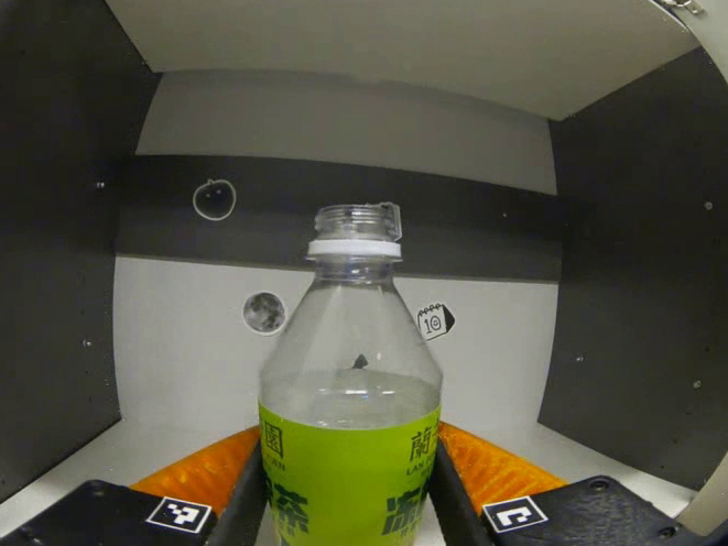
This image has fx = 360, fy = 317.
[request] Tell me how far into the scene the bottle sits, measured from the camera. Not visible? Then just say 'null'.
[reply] 91 millimeters.
